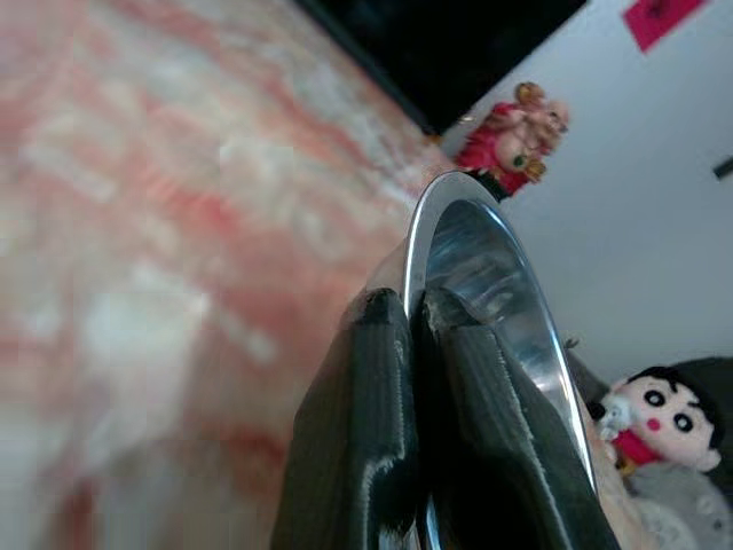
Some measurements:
pixel (42, 487) or pixel (286, 131) nearer camera = pixel (42, 487)
viewer distance to pixel (170, 325) (m) = 0.182
pixel (118, 260) camera range (m) = 0.183
pixel (258, 394) range from camera (m) = 0.191
depth of pixel (329, 304) (m) = 0.272
viewer distance to pixel (81, 425) (m) = 0.136
